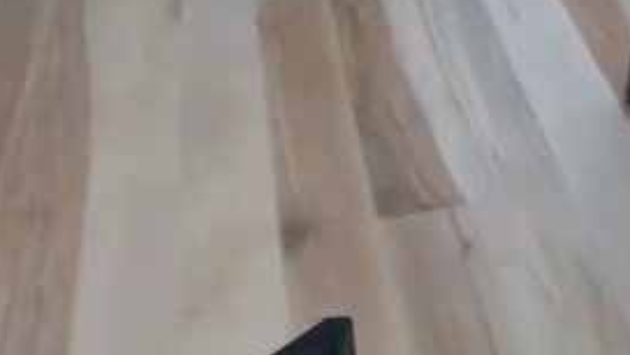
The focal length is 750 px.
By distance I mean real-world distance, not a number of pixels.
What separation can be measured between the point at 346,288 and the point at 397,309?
0.079 ft

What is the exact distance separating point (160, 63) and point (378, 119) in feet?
0.440

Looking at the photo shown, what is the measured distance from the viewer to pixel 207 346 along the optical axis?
30.8 centimetres

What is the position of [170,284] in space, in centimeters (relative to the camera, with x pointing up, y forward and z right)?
(-4.6, 33.3, -6.0)

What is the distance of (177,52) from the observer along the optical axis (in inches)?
17.64

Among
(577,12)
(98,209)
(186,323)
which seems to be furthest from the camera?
(577,12)

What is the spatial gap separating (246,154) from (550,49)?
0.565 ft

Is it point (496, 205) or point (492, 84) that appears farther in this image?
point (492, 84)

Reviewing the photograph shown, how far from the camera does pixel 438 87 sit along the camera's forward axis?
0.395 metres

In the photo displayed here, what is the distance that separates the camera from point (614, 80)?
379 mm

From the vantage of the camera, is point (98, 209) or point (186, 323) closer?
point (186, 323)

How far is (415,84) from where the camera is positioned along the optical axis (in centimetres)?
39.9

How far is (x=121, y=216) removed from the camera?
365mm

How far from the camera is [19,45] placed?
18.71 inches

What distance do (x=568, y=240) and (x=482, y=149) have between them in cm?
6.7

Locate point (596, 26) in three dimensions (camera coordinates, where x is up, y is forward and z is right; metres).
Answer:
(0.085, 0.412, 0.159)

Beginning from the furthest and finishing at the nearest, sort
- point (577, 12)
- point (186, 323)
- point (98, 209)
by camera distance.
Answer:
1. point (577, 12)
2. point (98, 209)
3. point (186, 323)

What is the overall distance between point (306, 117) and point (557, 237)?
14.4 centimetres

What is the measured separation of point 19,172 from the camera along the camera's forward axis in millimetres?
398

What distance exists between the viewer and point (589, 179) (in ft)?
1.100

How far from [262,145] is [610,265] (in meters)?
0.178

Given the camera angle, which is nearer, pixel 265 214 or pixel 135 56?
pixel 265 214

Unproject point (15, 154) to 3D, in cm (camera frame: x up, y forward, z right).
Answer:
(1.1, 40.7, -14.7)
